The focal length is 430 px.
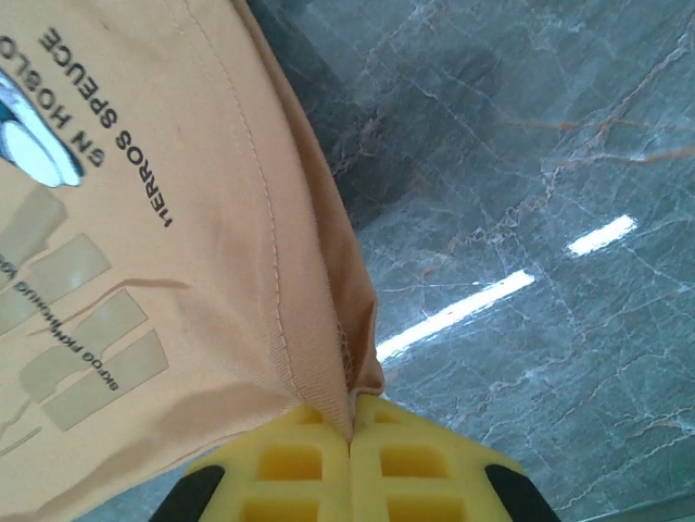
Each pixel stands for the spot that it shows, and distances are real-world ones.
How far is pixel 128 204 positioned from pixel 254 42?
7.7 centimetres

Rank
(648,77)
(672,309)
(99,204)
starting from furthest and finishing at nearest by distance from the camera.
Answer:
(99,204) → (672,309) → (648,77)

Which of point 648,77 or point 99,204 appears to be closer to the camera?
point 648,77

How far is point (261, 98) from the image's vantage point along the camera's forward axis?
0.117m

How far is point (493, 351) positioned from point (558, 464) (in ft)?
0.187

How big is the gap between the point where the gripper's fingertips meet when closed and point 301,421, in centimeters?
1.9

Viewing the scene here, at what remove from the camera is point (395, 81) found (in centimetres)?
12.9

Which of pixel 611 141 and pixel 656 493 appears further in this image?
pixel 656 493

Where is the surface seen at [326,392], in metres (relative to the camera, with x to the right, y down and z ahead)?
(-0.005, 0.027, 0.084)

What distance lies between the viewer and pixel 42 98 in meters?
0.148

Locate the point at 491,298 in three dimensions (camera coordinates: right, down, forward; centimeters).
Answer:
(4.8, 1.4, 14.7)

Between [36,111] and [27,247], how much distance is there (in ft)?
0.185

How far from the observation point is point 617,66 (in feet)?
0.382

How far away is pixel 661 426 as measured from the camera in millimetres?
151

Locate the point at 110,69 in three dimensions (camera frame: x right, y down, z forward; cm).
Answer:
(-8.0, -6.3, 14.0)

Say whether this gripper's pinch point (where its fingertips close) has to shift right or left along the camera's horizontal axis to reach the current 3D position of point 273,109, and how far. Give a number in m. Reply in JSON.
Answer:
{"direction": "left", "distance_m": 0.022}

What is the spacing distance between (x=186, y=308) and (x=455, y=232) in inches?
4.18

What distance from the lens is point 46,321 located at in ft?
0.606

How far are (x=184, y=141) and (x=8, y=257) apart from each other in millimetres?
100

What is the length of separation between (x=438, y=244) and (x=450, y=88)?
0.161 feet

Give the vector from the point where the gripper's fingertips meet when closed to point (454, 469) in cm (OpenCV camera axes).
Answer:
(1.5, -0.3, -2.9)

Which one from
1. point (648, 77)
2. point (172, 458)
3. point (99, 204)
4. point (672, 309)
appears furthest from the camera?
point (172, 458)

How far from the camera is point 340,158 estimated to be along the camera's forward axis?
0.140 metres

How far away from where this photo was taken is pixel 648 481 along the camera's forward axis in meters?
0.160

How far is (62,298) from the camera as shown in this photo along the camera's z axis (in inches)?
7.03

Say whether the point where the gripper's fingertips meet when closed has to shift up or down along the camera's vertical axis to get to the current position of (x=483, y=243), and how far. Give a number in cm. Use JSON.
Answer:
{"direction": "up", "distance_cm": 4.0}

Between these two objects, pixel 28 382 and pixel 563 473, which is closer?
pixel 563 473
